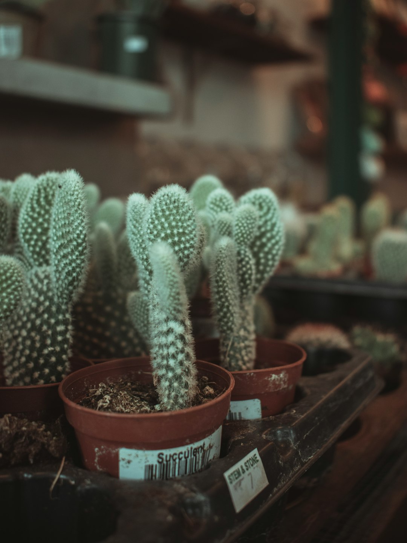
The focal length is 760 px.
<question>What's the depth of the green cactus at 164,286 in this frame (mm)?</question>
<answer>306 mm.</answer>
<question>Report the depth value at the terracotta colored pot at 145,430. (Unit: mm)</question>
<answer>305 mm.</answer>
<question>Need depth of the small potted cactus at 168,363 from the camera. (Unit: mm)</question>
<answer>321 mm.</answer>
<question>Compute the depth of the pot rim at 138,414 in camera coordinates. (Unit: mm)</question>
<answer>302 mm.</answer>
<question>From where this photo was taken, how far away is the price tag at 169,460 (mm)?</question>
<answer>312 mm.</answer>
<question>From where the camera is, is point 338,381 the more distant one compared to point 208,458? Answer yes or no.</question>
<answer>Yes.</answer>
